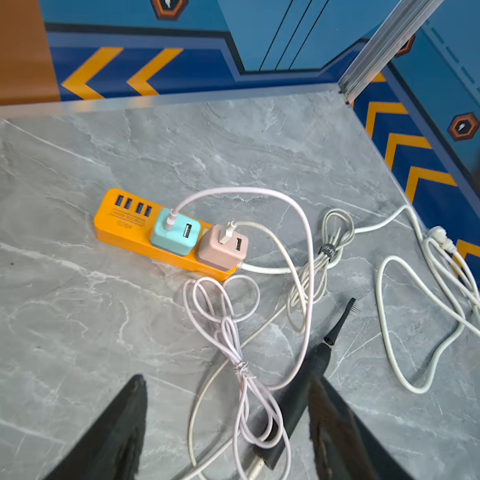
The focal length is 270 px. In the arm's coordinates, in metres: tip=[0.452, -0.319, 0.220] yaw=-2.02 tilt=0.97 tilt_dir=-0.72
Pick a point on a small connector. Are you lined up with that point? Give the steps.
Small connector: at (220, 254)
Spot straight below the gripper: (155, 378)
Gap right in the image ≈ 0.041 m
Gap up in the image ≈ 0.103 m
Image right, in the arm's axes = (cos(yaw), sin(yaw)) = (cos(-2.02), sin(-2.02)) = (-0.434, -0.901)
Image up, in the arm's axes = (-sin(yaw), cos(yaw)) = (0.901, -0.434)
Move = gap right · image right + gap up · image up = 0.041 · (-0.434, -0.901) + 0.103 · (0.901, -0.434) = (0.075, -0.082) m
Target = tip + move = (0.452, -0.319) + (0.075, -0.082) = (0.527, -0.401) m
Length of the move = √(0.075² + (-0.082)²) = 0.111 m
Lined up (within 0.02 m)? 0.111 ≥ 0.02, so no
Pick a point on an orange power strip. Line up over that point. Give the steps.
Orange power strip: at (124, 221)
Spot straight below the gripper: (155, 378)
Gap right in the image ≈ -0.052 m
Gap up in the image ≈ 0.140 m
Image right, in the arm's axes = (cos(yaw), sin(yaw)) = (cos(-2.02), sin(-2.02)) = (-0.434, -0.901)
Image up, in the arm's axes = (-sin(yaw), cos(yaw)) = (0.901, -0.434)
Move = gap right · image right + gap up · image up = -0.052 · (-0.434, -0.901) + 0.140 · (0.901, -0.434) = (0.149, -0.014) m
Target = tip + move = (0.452, -0.319) + (0.149, -0.014) = (0.601, -0.333) m
Length of the move = √(0.149² + (-0.014)²) = 0.150 m
Lined up to begin with (within 0.02 m)? 0.150 ≥ 0.02, so no
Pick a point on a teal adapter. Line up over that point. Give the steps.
Teal adapter: at (177, 241)
Spot straight below the gripper: (155, 378)
Gap right in the image ≈ -0.001 m
Gap up in the image ≈ 0.108 m
Image right, in the arm's axes = (cos(yaw), sin(yaw)) = (cos(-2.02), sin(-2.02)) = (-0.434, -0.901)
Image up, in the arm's axes = (-sin(yaw), cos(yaw)) = (0.901, -0.434)
Move = gap right · image right + gap up · image up = -0.001 · (-0.434, -0.901) + 0.108 · (0.901, -0.434) = (0.098, -0.046) m
Target = tip + move = (0.452, -0.319) + (0.098, -0.046) = (0.550, -0.365) m
Length of the move = √(0.098² + (-0.046)²) = 0.108 m
Lined up to begin with (within 0.02 m)? 0.108 ≥ 0.02, so no
